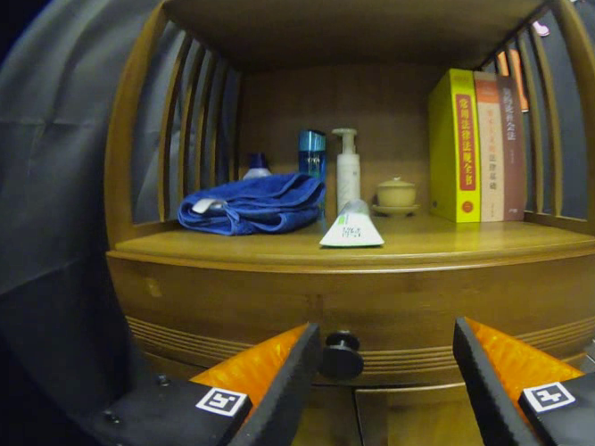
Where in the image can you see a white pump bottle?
(347, 170)

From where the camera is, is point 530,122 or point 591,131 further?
point 530,122

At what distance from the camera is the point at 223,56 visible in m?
0.504

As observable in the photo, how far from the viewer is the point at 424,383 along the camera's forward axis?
0.731 ft

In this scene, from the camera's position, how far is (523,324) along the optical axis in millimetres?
192

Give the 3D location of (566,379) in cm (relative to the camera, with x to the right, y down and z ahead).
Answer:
(8.6, 6.8, 5.4)

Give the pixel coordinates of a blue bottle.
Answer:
(311, 152)

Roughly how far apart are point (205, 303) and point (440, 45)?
24.18 inches

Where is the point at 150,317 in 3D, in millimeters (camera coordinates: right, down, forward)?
(-182, 123, 294)

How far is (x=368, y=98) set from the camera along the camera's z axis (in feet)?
1.831

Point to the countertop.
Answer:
[488,242]

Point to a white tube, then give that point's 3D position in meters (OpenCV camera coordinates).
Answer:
(351,228), at (0.054, 0.007, 0.288)

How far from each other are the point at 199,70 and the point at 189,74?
0.026 meters

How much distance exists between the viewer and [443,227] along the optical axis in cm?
34.6

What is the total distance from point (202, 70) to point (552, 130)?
0.584 metres

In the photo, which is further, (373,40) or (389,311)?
(373,40)

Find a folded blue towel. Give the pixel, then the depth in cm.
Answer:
(252, 203), 37.3 cm

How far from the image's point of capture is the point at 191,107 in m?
0.448

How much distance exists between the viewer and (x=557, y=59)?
2.113ft

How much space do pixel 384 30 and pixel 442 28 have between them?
0.344 ft

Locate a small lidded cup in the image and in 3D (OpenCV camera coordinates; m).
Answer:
(396, 194), at (0.170, -0.058, 0.484)

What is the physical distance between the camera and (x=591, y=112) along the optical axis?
0.547ft

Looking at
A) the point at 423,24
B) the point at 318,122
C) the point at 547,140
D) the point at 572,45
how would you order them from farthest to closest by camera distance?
the point at 318,122 > the point at 423,24 > the point at 547,140 > the point at 572,45
